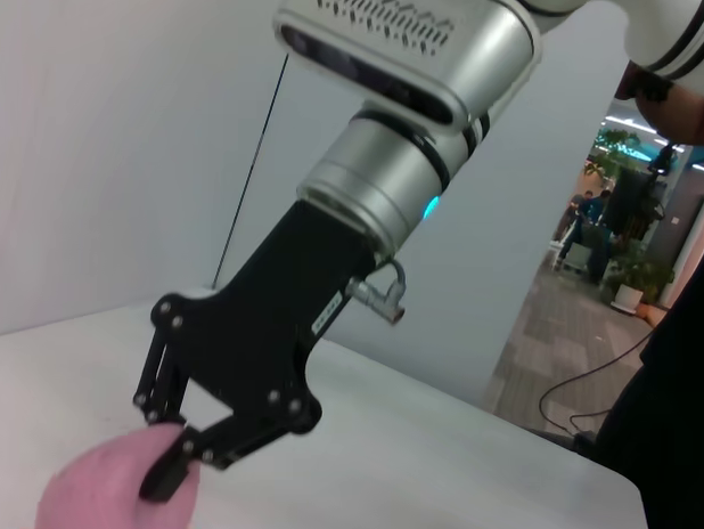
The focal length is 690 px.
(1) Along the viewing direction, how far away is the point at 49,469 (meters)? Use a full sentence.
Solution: The point at 49,469 appears at a camera distance of 0.439m.
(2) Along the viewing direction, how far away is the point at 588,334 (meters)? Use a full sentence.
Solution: The point at 588,334 appears at a camera distance of 4.459m.
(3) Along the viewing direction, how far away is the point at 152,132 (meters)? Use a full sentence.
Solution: The point at 152,132 appears at a camera distance of 0.669m.
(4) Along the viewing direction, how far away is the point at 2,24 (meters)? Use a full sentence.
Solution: The point at 2,24 appears at a camera distance of 0.465m.
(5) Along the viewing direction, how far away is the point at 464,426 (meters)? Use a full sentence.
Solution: The point at 464,426 appears at a camera distance of 0.759m.
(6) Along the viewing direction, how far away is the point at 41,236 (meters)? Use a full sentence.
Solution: The point at 41,236 appears at a camera distance of 0.582m.
